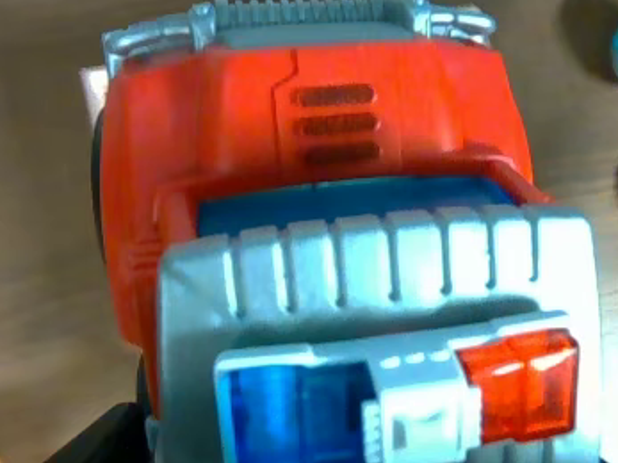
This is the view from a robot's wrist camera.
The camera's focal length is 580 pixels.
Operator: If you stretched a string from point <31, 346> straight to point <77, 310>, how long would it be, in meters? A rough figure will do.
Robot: 0.03m
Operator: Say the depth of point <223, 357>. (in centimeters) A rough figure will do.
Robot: 6cm
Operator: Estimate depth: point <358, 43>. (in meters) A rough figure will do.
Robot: 0.09m
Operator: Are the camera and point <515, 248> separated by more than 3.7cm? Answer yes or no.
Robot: Yes
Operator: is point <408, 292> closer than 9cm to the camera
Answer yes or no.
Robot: Yes
